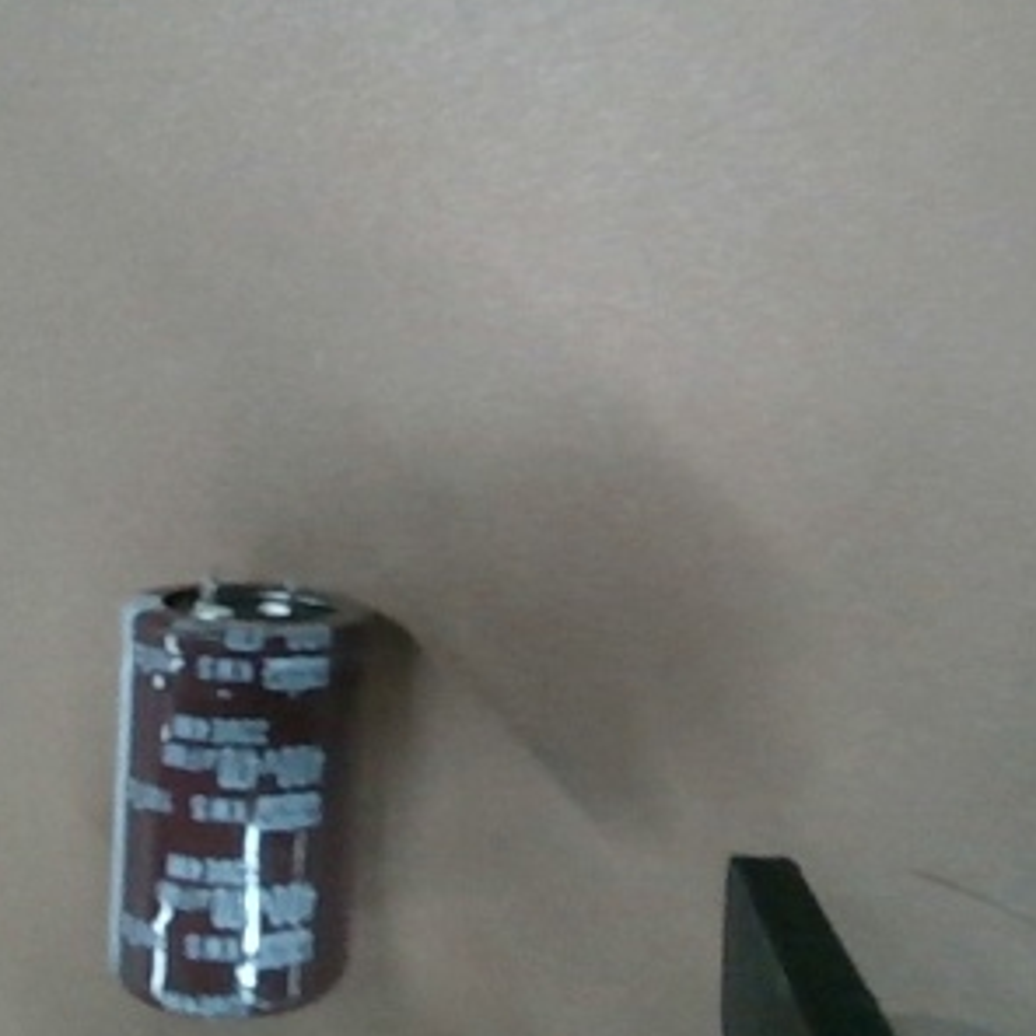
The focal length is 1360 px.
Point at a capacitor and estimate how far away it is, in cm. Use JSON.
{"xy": [239, 673], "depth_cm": 15.4}
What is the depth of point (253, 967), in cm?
15.5
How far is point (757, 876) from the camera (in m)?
0.142
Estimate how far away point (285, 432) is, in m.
0.180
